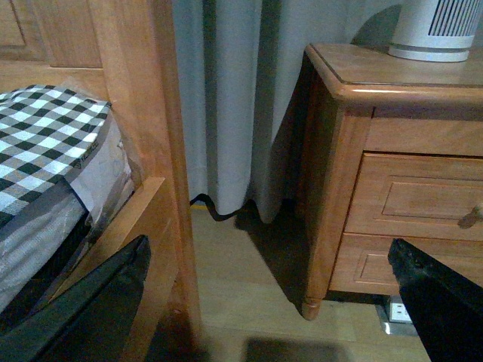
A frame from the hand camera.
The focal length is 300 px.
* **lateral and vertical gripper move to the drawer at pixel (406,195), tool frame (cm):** right: 22.8, down: 15.8
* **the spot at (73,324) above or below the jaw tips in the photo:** below
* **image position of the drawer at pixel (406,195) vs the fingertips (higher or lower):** higher
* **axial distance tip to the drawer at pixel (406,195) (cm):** 28.7
